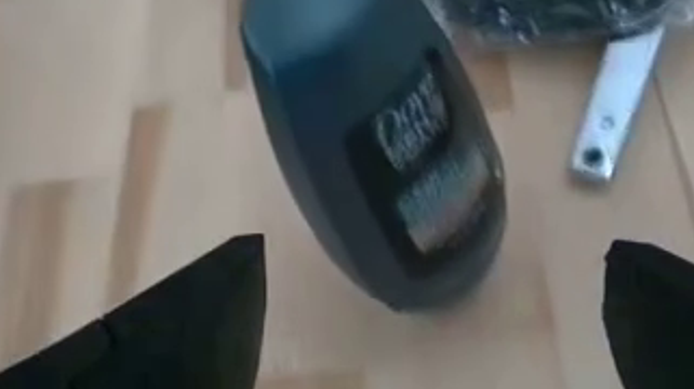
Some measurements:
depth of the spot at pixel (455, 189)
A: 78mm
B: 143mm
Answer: B
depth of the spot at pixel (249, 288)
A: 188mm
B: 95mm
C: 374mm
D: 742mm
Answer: B
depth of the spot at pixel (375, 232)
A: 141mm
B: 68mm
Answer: A
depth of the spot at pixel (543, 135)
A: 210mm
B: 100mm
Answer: A
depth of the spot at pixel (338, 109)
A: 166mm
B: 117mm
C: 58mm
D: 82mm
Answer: B
